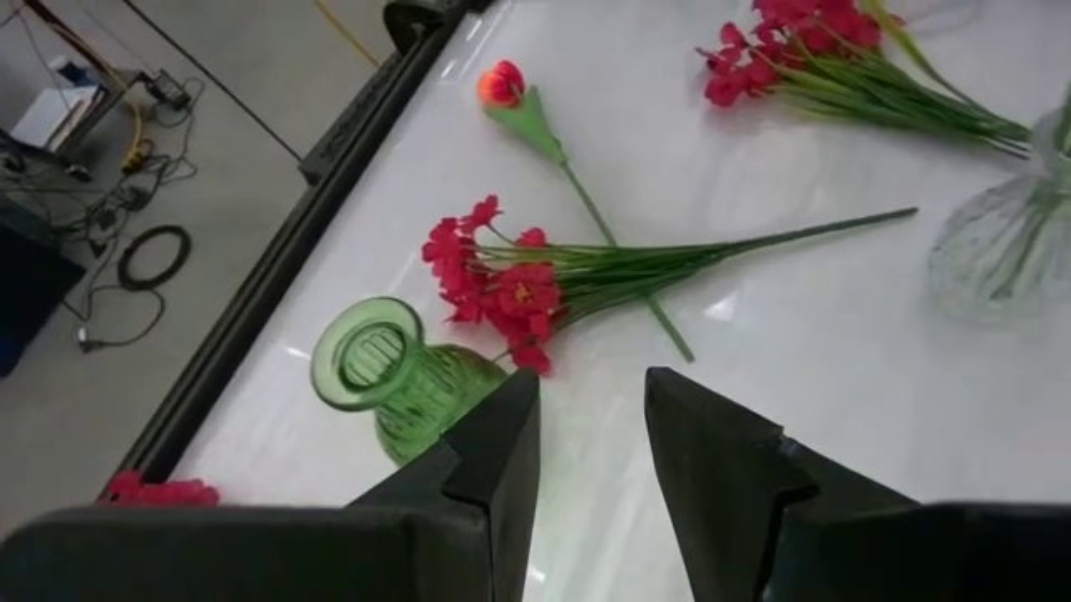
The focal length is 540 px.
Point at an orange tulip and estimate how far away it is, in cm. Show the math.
Location: (499, 89)
Endpoints: (477, 84), (524, 84)
Size in pixels = 524 - 477 = 47 px
Real size ~ 4.1 cm
Depth = focal length * real size / size in pixels = 540 * 4.1 / 47 = 47.1 cm
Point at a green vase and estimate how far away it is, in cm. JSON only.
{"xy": [414, 382], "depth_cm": 22.2}
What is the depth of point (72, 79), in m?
2.491
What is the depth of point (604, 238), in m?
0.379
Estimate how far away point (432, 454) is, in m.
0.070
